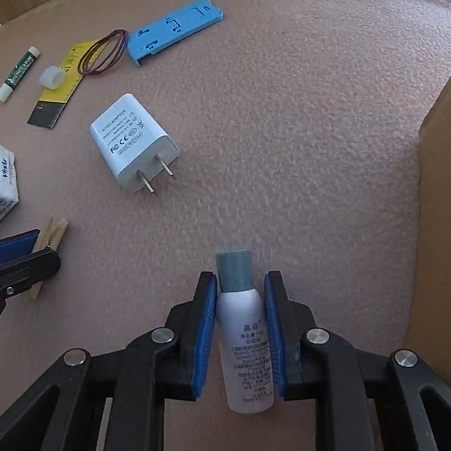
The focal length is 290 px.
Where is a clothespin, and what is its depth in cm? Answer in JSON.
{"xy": [51, 234], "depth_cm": 16.4}
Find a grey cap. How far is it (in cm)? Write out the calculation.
Location: (235, 271)
Endpoints: (233, 249), (237, 292)
Span in the image = sqrt((237 - 233)**2 + (292 - 249)**2) = 43 px
True span ~ 1.8 cm
Distance from the camera = focal length * true span / span in the image = 290 * 1.8 / 43 = 12.1 cm
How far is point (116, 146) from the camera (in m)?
0.149
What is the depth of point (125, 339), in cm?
14.1
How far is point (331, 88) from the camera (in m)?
0.158
